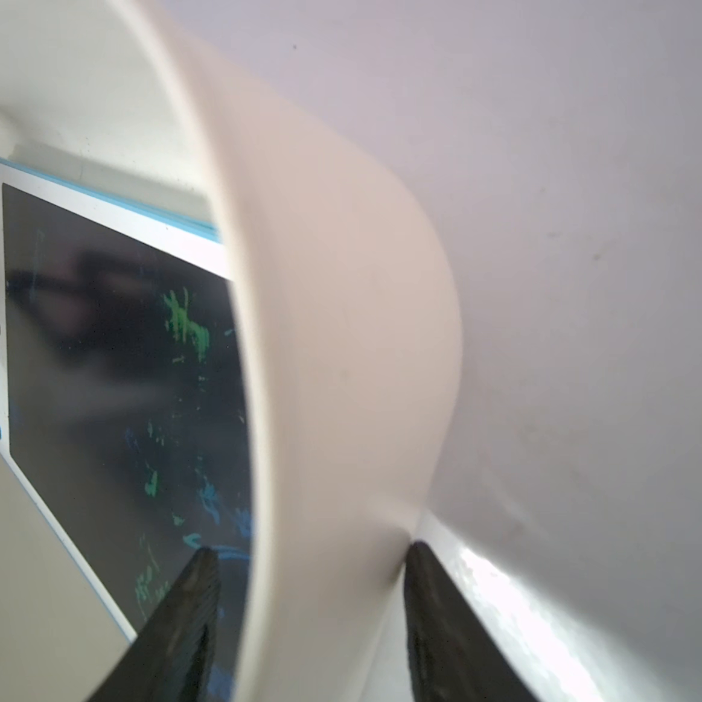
Horizontally, the tablet seen at (159, 448) is offset from the gripper to the left.
The gripper's remaining advance to be level with the tablet seen at (159, 448) is 6.3 cm.
